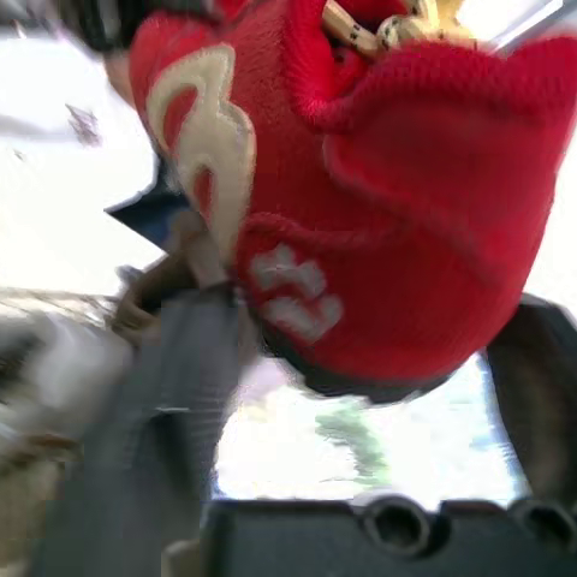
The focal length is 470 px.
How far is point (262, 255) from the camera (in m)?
0.078
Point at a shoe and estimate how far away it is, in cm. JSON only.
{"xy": [28, 381], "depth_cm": 20.4}
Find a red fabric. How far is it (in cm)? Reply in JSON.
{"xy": [404, 177], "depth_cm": 6.1}
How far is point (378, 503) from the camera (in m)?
0.055
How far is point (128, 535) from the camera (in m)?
0.065
